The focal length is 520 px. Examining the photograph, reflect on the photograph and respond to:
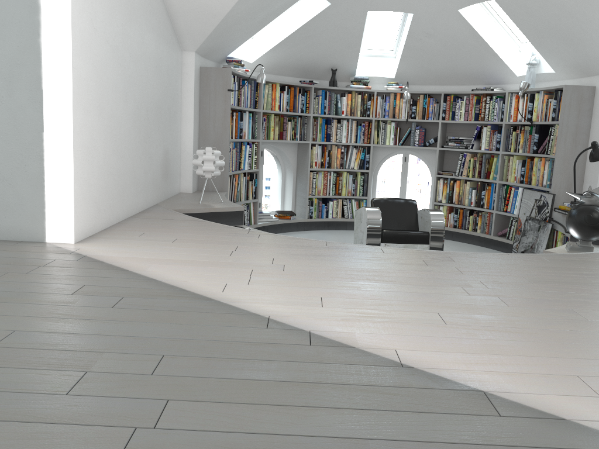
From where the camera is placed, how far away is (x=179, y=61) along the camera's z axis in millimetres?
5256

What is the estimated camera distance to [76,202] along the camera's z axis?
119 inches

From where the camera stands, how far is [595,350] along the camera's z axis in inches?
71.1

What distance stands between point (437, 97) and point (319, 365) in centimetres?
658

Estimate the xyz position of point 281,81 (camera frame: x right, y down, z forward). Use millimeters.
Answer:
(-235, -1680, 6836)

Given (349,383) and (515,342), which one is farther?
(515,342)

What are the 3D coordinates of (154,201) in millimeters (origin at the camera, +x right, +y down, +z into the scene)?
(-1290, -62, 4603)

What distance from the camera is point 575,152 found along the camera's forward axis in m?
5.76

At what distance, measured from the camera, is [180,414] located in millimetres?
1276

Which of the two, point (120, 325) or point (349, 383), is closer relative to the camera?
point (349, 383)

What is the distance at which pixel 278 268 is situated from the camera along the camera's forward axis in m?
2.68

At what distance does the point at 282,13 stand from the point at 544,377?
18.8ft

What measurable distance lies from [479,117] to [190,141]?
152 inches

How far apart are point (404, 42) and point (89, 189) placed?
5059 mm

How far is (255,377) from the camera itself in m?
1.48

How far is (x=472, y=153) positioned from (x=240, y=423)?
6.60m

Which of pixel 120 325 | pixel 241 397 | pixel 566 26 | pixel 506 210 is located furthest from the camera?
pixel 506 210

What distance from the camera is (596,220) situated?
13.6 feet

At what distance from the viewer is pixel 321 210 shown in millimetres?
7544

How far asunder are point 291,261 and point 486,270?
1.07 meters

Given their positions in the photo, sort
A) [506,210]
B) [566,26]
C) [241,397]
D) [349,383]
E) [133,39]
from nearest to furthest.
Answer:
[241,397], [349,383], [133,39], [566,26], [506,210]

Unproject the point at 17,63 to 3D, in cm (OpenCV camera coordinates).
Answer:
(-156, -80, 286)

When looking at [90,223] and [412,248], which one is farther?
[412,248]
